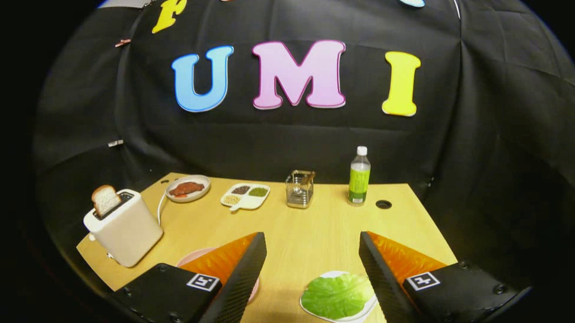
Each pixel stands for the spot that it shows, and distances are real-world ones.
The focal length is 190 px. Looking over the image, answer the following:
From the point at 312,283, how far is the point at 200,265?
1.044 feet

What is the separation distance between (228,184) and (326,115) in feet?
1.691

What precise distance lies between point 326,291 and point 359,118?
26.73 inches

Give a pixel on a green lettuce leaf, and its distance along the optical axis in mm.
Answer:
[337, 295], 272 mm

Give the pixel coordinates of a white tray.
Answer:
(364,315)

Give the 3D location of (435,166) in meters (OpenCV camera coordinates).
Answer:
(0.726, 0.033, 0.765)

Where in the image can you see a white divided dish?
[245, 195]

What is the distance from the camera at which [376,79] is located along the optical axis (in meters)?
0.637

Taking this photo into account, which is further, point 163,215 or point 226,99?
point 226,99

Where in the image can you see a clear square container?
(299, 189)

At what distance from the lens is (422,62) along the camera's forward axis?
22.33 inches

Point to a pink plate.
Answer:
(190, 257)

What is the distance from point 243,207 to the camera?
24.06 inches

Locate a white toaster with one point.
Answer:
(124, 227)

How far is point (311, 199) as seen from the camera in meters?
0.638

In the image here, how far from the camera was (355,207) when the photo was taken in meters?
0.571

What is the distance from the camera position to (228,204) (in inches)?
24.59

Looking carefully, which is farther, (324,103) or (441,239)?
(324,103)

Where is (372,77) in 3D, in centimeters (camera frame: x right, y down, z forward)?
(32.1, -37.6, 63.7)

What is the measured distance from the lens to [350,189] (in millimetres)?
577

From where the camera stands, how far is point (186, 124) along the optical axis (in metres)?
0.825

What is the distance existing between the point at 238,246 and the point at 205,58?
0.873 metres
